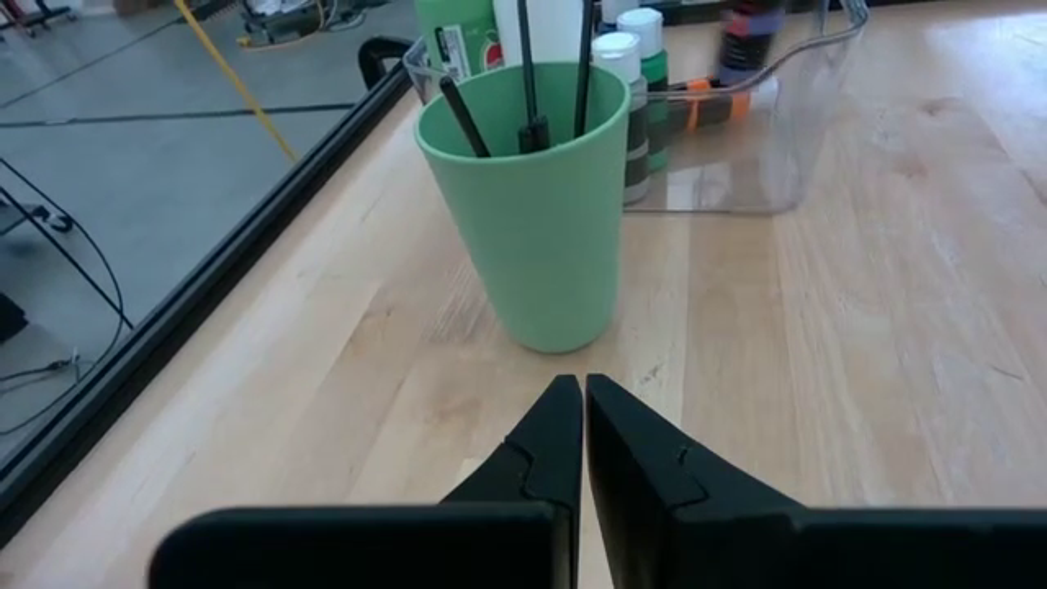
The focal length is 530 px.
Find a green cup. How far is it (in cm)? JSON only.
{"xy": [532, 203], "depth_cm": 20.0}
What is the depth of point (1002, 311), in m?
0.251
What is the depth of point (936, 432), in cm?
21.7
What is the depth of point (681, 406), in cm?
24.6
